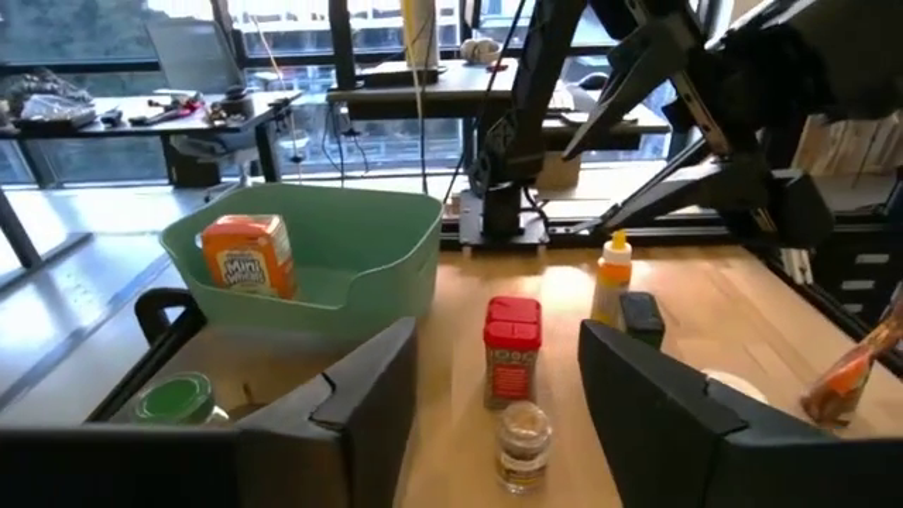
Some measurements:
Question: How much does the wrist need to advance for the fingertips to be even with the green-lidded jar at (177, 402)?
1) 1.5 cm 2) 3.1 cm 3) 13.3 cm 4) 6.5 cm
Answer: 3) 13.3 cm

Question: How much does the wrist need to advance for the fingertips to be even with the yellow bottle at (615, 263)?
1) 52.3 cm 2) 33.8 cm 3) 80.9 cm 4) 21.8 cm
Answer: 2) 33.8 cm

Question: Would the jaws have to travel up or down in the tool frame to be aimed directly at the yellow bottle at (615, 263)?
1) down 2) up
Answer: 1) down

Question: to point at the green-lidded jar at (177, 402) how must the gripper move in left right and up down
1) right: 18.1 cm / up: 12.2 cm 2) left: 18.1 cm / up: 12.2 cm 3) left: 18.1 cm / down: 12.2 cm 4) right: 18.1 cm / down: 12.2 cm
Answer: 3) left: 18.1 cm / down: 12.2 cm

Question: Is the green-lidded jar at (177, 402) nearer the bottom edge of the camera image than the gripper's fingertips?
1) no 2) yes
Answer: 2) yes

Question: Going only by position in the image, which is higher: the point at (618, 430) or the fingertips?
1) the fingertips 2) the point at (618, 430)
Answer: 1) the fingertips

